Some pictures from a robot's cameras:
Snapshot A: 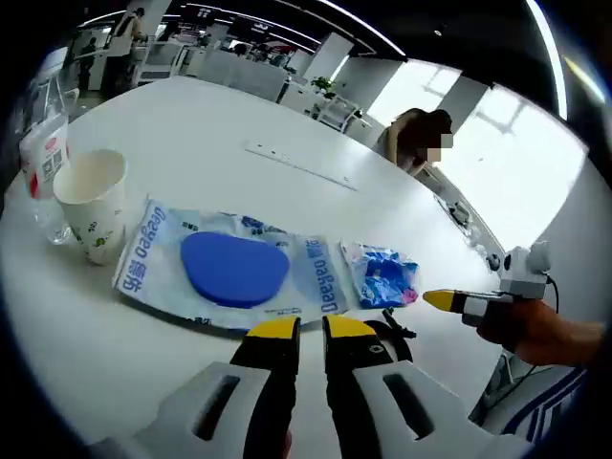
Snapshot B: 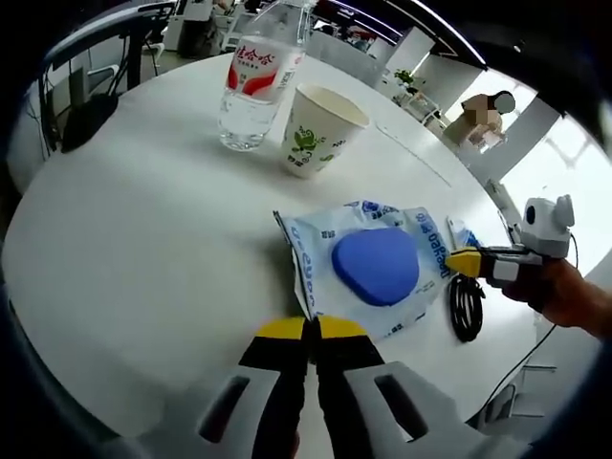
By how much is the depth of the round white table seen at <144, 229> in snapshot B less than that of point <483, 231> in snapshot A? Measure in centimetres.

156.3 centimetres

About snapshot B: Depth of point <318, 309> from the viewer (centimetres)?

12.8 centimetres

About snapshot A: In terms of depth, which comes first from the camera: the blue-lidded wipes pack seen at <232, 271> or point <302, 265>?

the blue-lidded wipes pack seen at <232, 271>

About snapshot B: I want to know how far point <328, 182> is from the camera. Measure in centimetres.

21.7 centimetres

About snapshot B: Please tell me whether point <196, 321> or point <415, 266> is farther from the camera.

point <415, 266>

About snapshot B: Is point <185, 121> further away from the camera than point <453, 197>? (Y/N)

N

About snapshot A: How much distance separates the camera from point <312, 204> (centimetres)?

33.5 centimetres

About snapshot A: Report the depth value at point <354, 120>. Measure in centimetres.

293.8 centimetres

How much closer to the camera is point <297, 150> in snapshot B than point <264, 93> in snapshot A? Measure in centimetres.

64.8 centimetres

